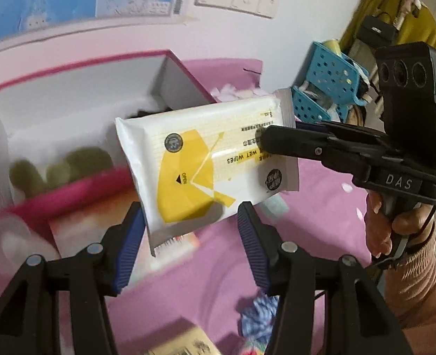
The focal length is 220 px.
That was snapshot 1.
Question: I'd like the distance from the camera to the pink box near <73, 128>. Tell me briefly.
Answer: 257 mm, roughly.

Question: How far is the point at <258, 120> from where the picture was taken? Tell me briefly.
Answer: Maybe 136 mm.

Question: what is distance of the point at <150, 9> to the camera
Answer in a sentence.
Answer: The camera is 252 mm from the point at <150, 9>.

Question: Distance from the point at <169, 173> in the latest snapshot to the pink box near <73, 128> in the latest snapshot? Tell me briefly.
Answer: approx 242 mm

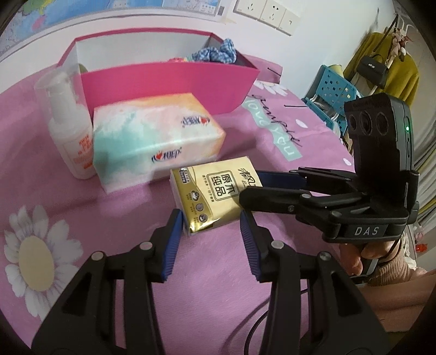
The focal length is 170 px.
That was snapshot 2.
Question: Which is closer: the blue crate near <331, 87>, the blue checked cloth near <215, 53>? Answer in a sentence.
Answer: The blue checked cloth is closer to the camera.

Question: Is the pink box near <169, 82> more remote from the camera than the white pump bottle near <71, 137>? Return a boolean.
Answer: True

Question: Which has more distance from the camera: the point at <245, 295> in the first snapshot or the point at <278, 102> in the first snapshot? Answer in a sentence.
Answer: The point at <245, 295> in the first snapshot, it's more distant.

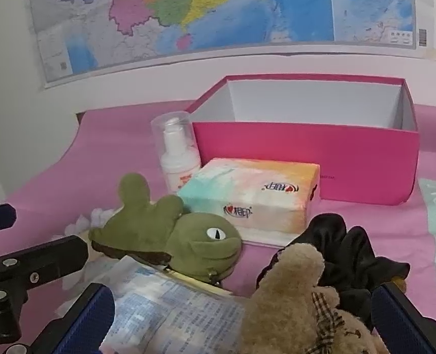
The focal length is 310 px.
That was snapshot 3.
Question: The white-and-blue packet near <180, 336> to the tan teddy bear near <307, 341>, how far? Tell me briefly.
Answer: Looks like 74 mm.

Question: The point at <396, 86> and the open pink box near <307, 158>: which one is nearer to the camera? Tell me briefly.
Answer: Should be the open pink box near <307, 158>.

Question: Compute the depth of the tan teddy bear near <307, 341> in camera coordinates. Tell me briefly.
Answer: Somewhere near 129 mm.

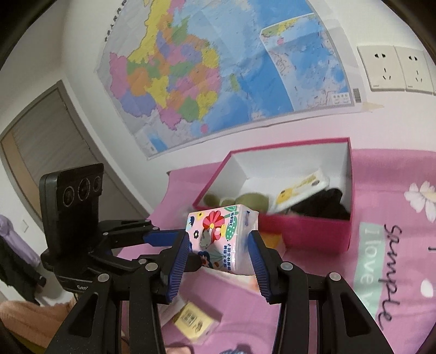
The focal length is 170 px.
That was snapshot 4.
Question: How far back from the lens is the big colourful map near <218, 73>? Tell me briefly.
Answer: Looks like 321 mm.

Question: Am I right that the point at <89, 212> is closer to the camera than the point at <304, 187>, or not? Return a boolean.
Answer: True

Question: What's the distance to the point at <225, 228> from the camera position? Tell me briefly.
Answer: About 122 mm from the camera.

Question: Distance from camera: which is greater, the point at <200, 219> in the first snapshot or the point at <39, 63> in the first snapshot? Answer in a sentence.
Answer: The point at <39, 63> in the first snapshot is further.

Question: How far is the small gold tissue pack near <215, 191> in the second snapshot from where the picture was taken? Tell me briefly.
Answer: Approximately 126 mm.

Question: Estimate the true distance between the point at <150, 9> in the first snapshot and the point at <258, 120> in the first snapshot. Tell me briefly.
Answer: About 285 mm.

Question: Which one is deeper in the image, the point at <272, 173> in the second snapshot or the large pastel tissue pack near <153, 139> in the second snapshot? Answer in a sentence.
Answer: The point at <272, 173> in the second snapshot is further.

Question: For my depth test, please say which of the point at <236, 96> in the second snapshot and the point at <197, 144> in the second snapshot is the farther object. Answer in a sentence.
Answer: The point at <236, 96> in the second snapshot is further.

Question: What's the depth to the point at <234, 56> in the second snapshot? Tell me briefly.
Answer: 215 mm, roughly.

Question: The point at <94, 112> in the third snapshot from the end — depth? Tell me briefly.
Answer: 137 mm or so.

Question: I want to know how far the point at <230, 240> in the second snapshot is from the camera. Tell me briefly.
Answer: Close to 158 mm.

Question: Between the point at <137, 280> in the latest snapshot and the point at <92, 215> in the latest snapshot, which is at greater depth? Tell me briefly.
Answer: Probably the point at <92, 215> in the latest snapshot.

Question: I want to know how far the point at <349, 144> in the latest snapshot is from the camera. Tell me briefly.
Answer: About 208 mm.

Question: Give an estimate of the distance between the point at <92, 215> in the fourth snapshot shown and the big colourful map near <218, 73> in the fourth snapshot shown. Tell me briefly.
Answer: Around 375 mm.

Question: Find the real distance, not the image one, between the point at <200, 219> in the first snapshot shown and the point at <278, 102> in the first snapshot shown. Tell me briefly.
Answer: About 96 mm.

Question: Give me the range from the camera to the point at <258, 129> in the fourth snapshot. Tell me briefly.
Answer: Somewhere near 384 mm.

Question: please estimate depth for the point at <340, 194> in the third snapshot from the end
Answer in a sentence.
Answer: The point at <340, 194> in the third snapshot from the end sits about 93 mm away.

